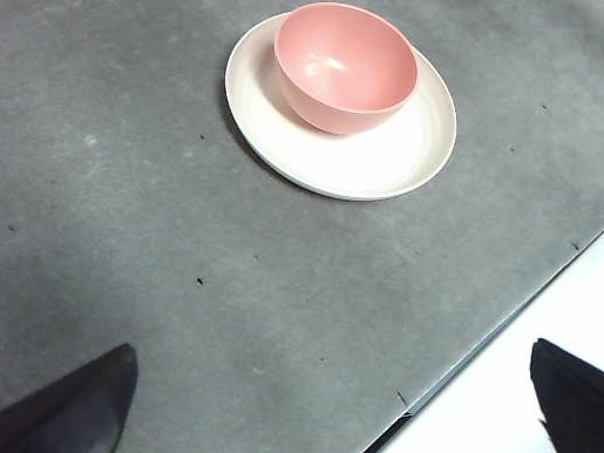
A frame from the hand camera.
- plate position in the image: (404, 150)
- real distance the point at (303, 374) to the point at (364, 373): 4.2 centimeters
